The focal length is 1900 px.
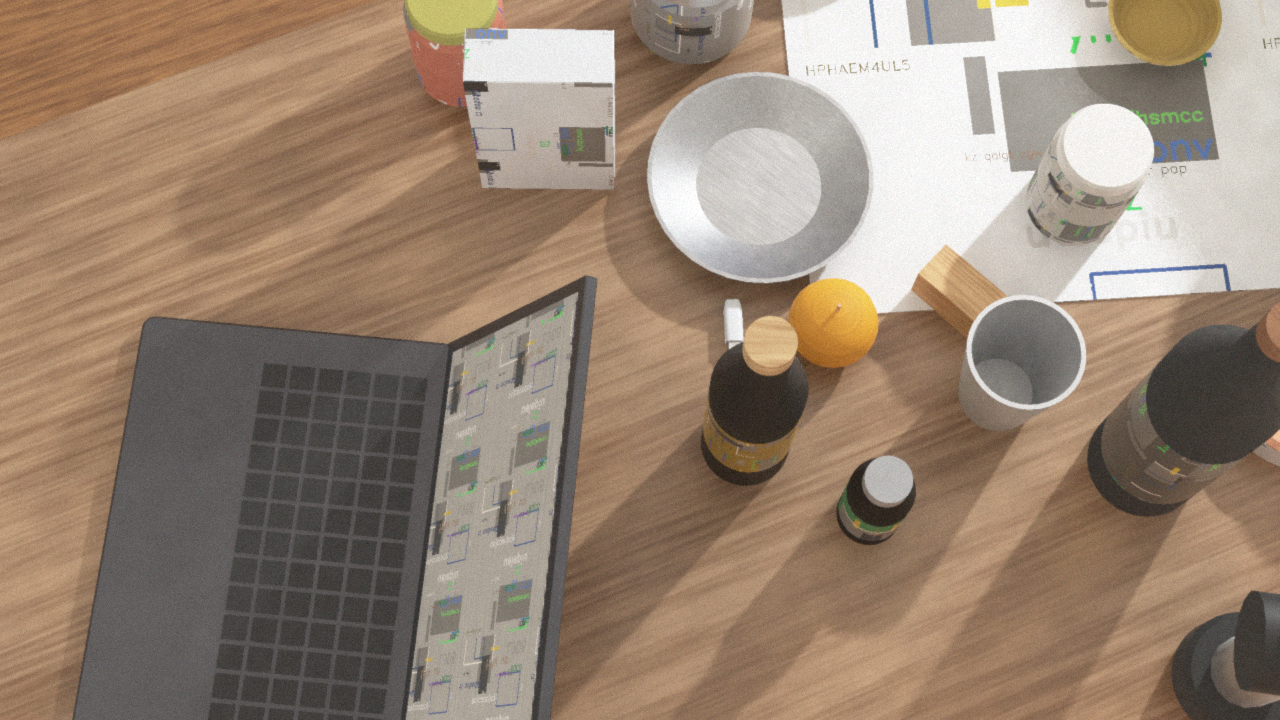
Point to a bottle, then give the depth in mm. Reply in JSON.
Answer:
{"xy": [754, 404], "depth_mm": 1122}

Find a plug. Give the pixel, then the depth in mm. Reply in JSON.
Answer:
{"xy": [733, 322], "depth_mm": 1299}

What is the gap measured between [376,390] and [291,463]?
74mm

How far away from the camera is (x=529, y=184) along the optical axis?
133.0 centimetres

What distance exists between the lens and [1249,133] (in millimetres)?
1353

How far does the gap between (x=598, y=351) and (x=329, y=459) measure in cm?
19.6

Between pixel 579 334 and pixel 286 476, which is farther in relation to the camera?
pixel 286 476

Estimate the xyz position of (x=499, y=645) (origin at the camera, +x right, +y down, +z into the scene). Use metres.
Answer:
(-0.082, 0.168, 1.118)

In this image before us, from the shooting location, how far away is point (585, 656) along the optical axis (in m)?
1.245

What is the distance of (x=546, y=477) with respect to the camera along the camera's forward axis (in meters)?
1.114

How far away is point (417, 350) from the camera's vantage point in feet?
4.234

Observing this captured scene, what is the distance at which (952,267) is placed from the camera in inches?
50.59

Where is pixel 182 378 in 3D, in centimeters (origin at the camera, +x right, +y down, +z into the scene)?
(-30.8, 1.2, 128.3)

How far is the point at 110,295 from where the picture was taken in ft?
4.305

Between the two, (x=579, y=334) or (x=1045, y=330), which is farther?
(x=1045, y=330)

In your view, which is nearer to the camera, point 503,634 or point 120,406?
point 503,634

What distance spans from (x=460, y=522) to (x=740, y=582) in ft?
0.633

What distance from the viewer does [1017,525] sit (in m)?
1.273

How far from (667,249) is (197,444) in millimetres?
346
